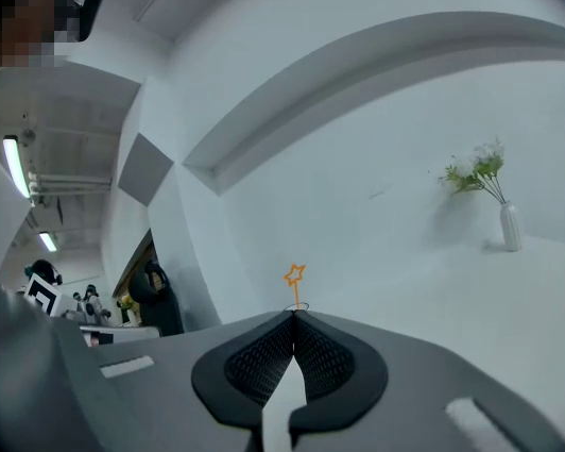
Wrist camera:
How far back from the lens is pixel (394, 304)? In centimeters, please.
approximately 40.3 centimeters
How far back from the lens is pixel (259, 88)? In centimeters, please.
approximately 42.4 centimeters
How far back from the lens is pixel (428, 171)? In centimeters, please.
approximately 35.1 centimeters
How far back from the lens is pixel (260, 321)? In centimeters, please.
approximately 8.0 centimeters
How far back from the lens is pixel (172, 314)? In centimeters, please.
approximately 37.6 centimeters
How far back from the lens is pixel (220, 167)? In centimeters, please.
approximately 71.9 centimeters
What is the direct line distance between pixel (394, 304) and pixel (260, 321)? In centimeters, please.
approximately 52.2 centimeters
